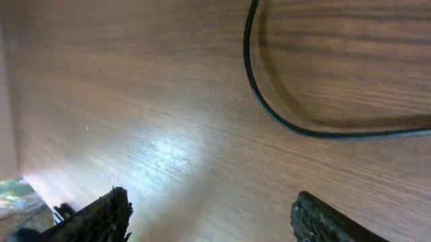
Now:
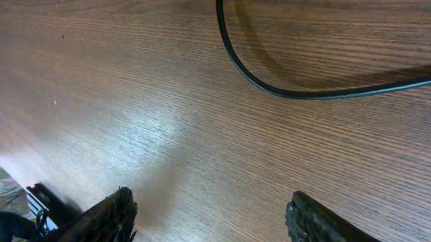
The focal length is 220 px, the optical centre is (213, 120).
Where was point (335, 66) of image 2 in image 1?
[357, 109]
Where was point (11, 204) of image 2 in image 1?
[31, 220]
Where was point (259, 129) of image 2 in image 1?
[284, 164]
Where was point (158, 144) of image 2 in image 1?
[184, 172]
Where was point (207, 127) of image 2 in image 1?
[233, 160]
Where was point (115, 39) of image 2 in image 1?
[147, 76]
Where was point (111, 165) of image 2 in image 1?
[137, 191]
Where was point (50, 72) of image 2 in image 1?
[85, 101]
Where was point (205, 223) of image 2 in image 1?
out of view
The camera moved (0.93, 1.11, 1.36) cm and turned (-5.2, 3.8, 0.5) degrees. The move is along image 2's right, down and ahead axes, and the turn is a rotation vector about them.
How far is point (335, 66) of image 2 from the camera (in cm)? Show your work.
Match in image 1: (357, 109)
Lens distortion: small
With the camera's turn undone = (357, 109) rotated by (5.2, -3.8, -0.5) degrees = (338, 89)
Disparity in y = 89 - 66 = 23 px
Pixels from centre = 89 - 120 = -31 px
Depth = (focal length × move down - pixels from centre × move ahead) / disparity = (220 × 1.11 - (-31) × 1.36) / 23 = (244.2 - (-42.16)) / 23 = 286.36 / 23 = 12.5 cm
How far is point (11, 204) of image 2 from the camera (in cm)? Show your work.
Match in image 1: (31, 220)
Lens distortion: small
With the camera's turn undone = (31, 220) rotated by (5.2, -3.8, -0.5) degrees = (13, 203)
Disparity in x = 13 - 11 = 2 px, too small to triangulate
Depth ≈ 176.3 cm
